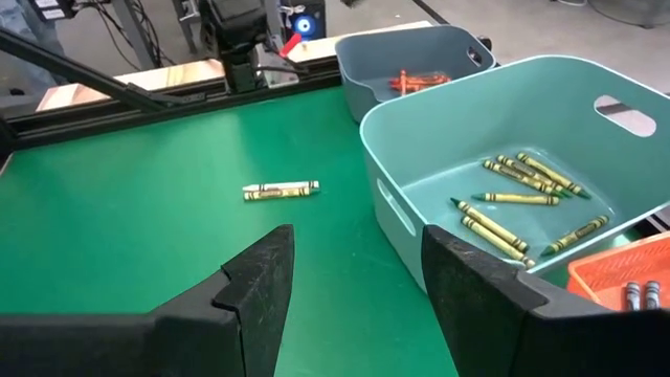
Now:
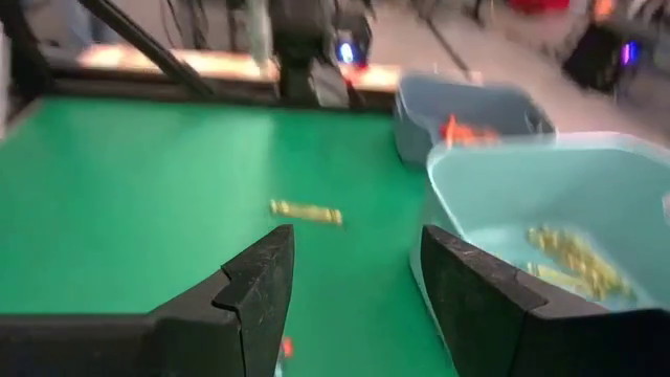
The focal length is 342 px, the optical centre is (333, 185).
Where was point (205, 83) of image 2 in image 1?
[158, 99]
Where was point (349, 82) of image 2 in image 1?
[293, 61]
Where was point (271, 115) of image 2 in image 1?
[229, 112]
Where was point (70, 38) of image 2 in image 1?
[32, 84]
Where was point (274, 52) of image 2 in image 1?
[219, 51]
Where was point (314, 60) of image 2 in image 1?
[257, 48]
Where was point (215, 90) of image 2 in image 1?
[169, 103]
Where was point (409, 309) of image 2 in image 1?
[383, 256]
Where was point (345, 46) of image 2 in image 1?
[301, 20]
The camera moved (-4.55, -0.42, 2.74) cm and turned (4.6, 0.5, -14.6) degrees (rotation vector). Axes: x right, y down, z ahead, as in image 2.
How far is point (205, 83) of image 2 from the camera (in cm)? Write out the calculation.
Match in image 1: (158, 99)
Lens distortion: small
With the camera's turn undone = (158, 99) rotated by (-4.6, -0.5, 14.6) degrees = (182, 86)
Disparity in x = 182 - 205 = -23 px
Pixels from centre = 182 - 333 = -151 px
Depth = (focal length × move right - pixels from centre × move ahead) / disparity = (342 × (-4.55) - (-151) × 2.74) / (-23) = (-1556.1 - (-413.74)) / (-23) = -1142.36 / (-23) = 49.7 cm
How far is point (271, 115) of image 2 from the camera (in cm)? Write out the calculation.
Match in image 1: (229, 112)
Lens distortion: small
With the camera's turn undone = (229, 112) rotated by (-4.6, -0.5, 14.6) degrees = (246, 116)
Disparity in x = 246 - 271 = -25 px
Pixels from centre = 246 - 333 = -87 px
Depth = (focal length × move right - pixels from centre × move ahead) / disparity = (342 × (-4.55) - (-87) × 2.74) / (-25) = (-1556.1 - (-238.38)) / (-25) = -1317.72 / (-25) = 52.7 cm
